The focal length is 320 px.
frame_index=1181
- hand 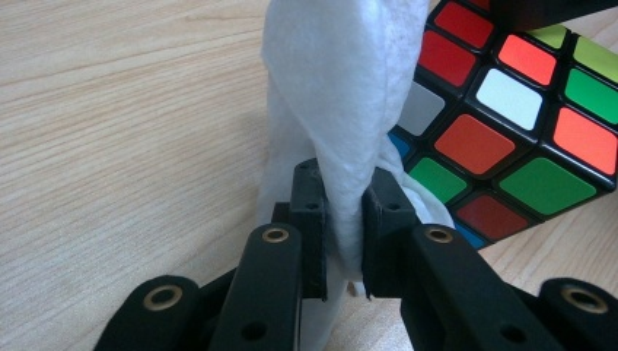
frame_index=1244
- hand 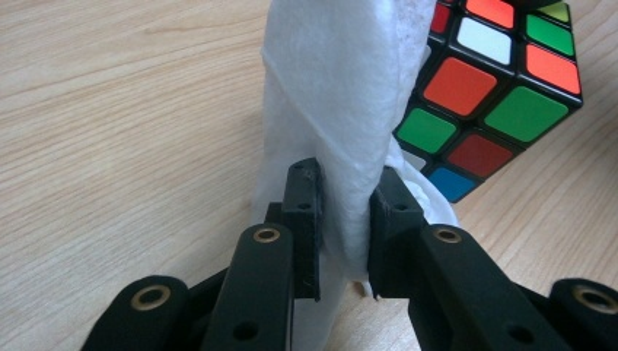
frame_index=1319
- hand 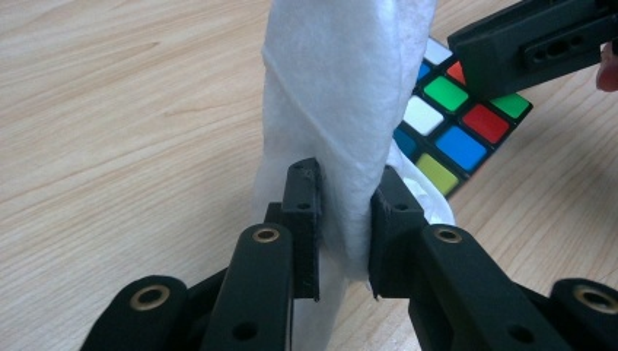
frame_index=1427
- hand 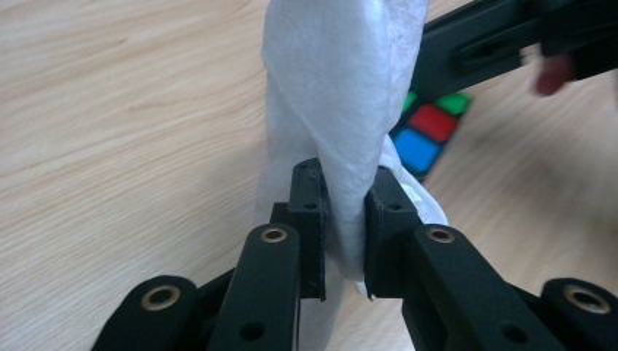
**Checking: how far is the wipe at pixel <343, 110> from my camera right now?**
roughly 58 mm

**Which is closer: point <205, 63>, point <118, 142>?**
point <118, 142>

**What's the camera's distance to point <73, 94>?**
roughly 171 mm

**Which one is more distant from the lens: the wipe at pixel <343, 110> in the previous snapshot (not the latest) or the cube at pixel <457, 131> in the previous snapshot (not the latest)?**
the cube

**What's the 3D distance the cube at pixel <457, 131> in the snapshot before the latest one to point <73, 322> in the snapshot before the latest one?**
roughly 161 mm

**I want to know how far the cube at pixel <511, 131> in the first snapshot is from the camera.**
roughly 70 mm

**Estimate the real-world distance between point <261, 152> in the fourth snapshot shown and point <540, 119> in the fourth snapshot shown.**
roughly 201 mm

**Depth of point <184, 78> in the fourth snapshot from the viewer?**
roughly 191 mm

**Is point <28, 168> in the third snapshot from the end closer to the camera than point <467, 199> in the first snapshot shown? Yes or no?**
no

